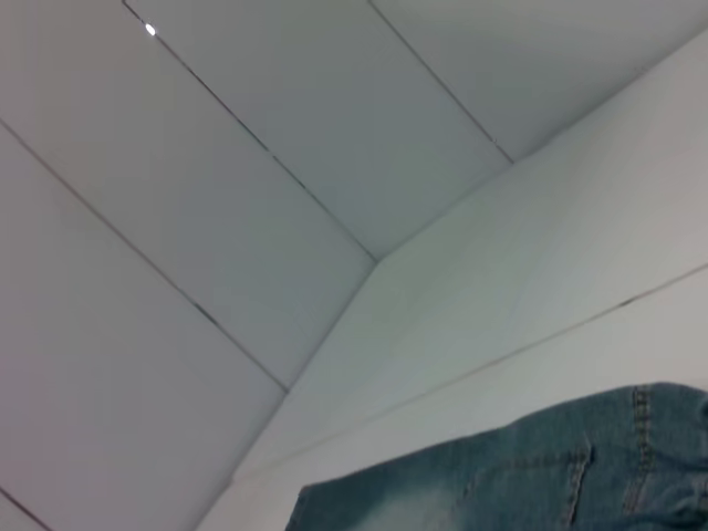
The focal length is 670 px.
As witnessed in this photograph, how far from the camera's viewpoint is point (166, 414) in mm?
1014

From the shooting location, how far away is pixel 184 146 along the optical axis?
1.22 metres

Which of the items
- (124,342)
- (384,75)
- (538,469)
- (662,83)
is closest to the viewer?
(538,469)

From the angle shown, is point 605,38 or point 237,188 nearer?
point 605,38

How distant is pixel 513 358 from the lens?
0.60 meters

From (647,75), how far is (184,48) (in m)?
0.82

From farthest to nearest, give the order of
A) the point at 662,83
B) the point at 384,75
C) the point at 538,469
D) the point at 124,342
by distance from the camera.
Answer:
the point at 384,75, the point at 124,342, the point at 662,83, the point at 538,469

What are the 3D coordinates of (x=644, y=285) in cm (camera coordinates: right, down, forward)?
(22.0, 1.4, 52.2)

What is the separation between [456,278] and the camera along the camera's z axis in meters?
0.91

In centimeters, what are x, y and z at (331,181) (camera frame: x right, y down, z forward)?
(-5.7, -17.0, 132.5)

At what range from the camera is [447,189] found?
1214 mm

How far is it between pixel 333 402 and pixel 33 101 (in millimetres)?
682

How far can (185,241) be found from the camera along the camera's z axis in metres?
1.15

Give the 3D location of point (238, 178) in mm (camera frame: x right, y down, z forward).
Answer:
(-230, -169, 1267)

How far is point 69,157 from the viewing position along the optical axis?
1080mm

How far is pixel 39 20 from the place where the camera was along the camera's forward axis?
3.764 feet

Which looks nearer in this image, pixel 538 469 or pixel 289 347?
pixel 538 469

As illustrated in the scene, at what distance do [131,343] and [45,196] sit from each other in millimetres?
260

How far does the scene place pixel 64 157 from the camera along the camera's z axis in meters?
1.07

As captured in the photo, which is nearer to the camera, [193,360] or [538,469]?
[538,469]

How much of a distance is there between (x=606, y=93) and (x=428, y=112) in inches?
11.29

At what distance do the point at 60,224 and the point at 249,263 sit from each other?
1.044 ft

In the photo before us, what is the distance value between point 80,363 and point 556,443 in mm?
754
